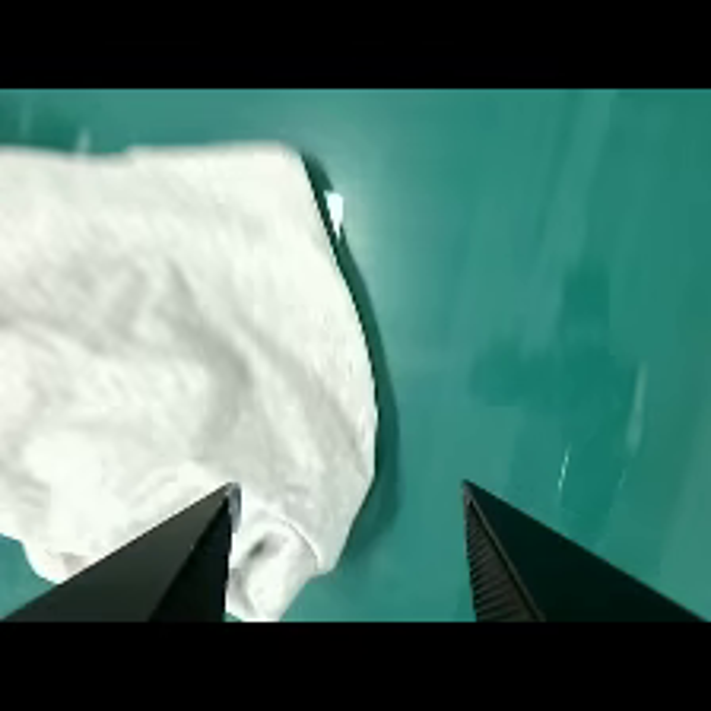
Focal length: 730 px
Question: Need depth of the surface at (671, 245) from the camera.
Answer: roughly 30.9 centimeters

Question: How far away does the surface at (96, 280) sit from the point where this was shot?
Answer: roughly 36.6 centimeters

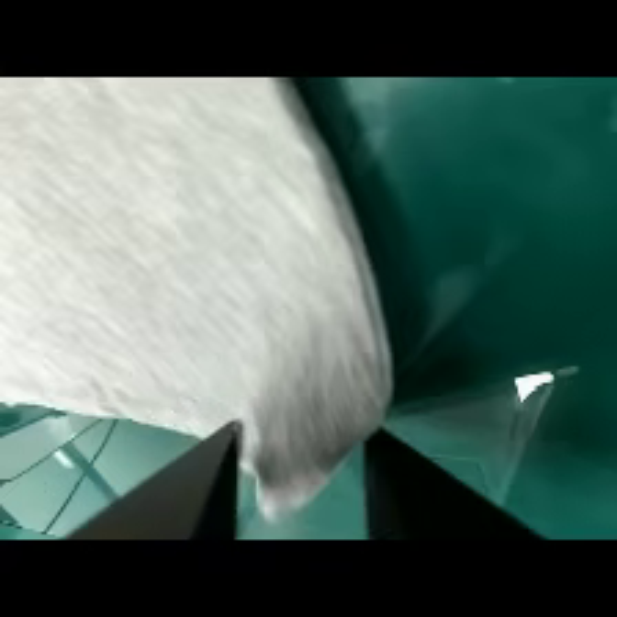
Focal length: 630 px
Question: Need depth of the surface at (477, 202) from the camera.
Answer: roughly 11.8 centimeters

Question: How far away does the surface at (505, 161) sit from the point where this was shot?
Answer: roughly 11.1 centimeters

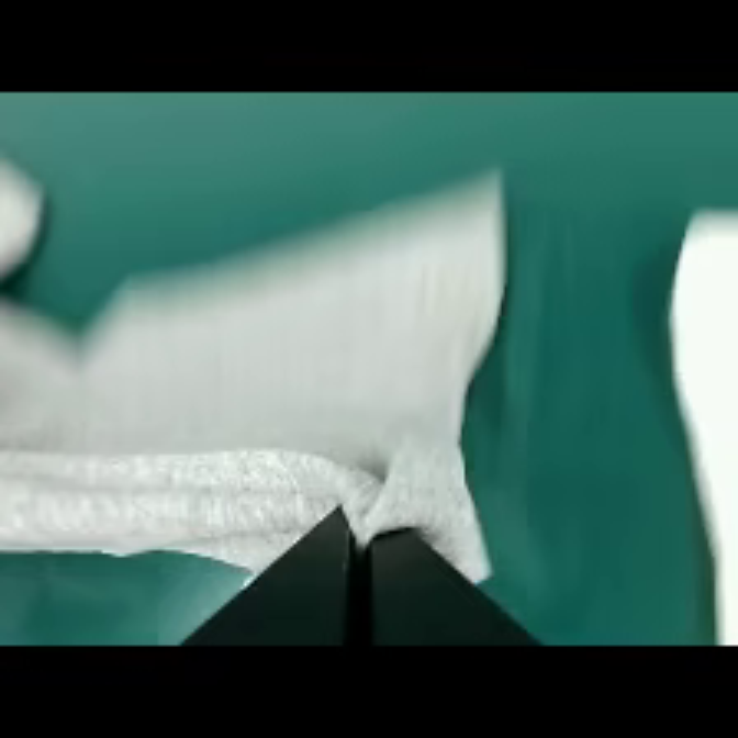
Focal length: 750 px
Question: Need depth of the surface at (594, 163) from the camera.
Answer: roughly 40.8 centimeters

Question: How far away does the surface at (429, 584) sit from the point where this was shot?
Answer: roughly 12.1 centimeters

